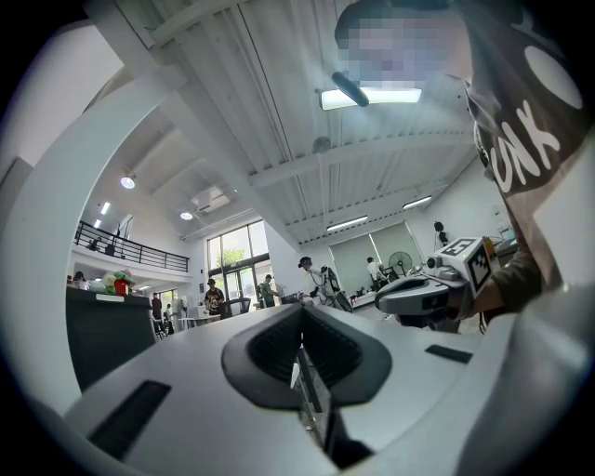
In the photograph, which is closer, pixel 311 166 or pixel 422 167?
pixel 311 166

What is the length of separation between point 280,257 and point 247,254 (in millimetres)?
1619

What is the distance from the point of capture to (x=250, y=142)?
143.4cm

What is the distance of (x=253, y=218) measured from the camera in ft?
20.665

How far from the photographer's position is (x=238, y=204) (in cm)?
604.0

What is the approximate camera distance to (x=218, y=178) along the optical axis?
5.037 meters

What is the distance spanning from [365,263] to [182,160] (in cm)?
792.0

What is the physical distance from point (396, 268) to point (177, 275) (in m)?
9.309

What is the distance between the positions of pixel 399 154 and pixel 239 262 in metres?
6.588

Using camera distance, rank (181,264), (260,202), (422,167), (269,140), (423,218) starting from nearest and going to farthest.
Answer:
(269,140) < (260,202) < (422,167) < (423,218) < (181,264)

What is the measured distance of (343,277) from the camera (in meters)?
4.932

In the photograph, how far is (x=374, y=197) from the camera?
3.454m

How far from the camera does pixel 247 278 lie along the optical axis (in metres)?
5.711

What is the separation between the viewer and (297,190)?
2.510 metres

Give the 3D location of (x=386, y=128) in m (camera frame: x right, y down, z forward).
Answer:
(1.266, -1.581, 1.537)

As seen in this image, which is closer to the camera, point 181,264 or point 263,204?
point 263,204

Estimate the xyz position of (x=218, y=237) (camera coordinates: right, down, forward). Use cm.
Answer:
(-415.8, 1.3, 660.5)

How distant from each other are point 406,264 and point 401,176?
117.85 inches

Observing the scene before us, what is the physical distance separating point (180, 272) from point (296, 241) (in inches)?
238.14

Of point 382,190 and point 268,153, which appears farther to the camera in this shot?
point 382,190

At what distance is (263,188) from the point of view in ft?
7.239

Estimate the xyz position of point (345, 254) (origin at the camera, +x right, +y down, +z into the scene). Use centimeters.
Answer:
(175.4, 64.6, 514.7)

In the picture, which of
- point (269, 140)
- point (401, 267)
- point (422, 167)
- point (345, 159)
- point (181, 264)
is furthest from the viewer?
point (181, 264)
